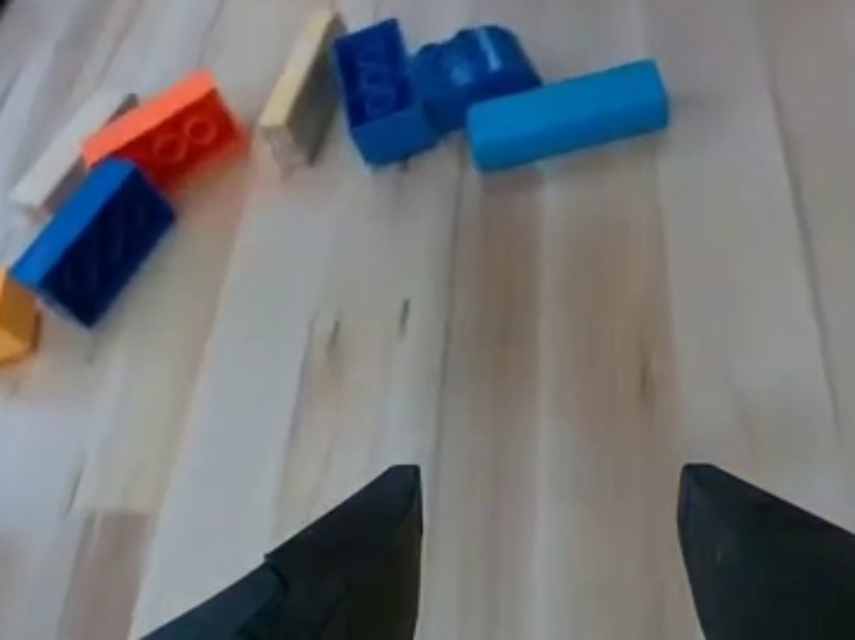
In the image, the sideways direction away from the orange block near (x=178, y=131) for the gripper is right.
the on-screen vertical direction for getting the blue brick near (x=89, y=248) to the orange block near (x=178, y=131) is up
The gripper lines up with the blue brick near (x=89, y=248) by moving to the left.
